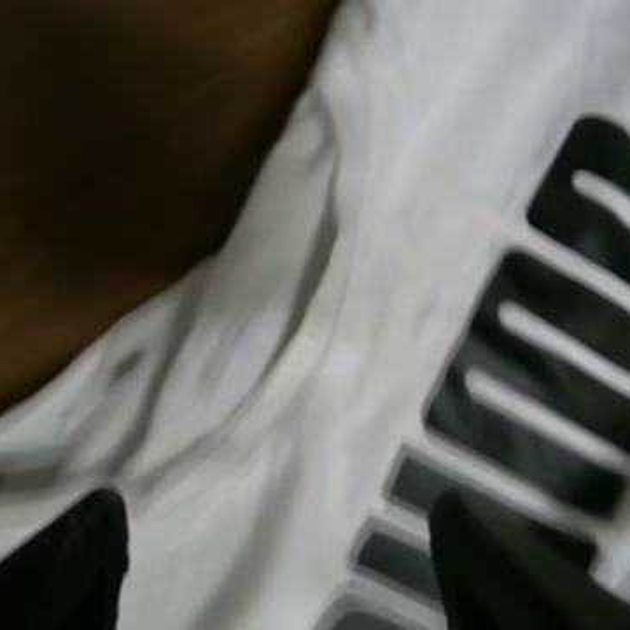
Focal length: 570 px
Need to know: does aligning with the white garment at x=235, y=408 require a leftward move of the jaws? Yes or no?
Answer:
Yes
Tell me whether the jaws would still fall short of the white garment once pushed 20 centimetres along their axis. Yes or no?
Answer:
No
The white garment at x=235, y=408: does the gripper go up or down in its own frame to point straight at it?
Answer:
Down
